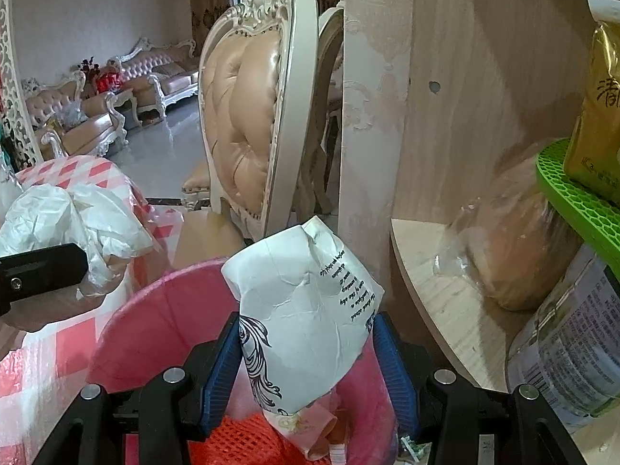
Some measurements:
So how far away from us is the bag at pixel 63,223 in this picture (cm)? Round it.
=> 10
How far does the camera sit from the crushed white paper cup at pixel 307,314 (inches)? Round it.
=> 4
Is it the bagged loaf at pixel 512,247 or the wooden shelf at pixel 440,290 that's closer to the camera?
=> bagged loaf
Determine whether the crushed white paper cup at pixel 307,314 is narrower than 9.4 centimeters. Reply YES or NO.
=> YES
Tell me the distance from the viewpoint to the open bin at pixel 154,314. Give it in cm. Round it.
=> 24
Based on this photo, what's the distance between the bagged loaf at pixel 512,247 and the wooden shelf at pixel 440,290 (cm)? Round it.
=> 7
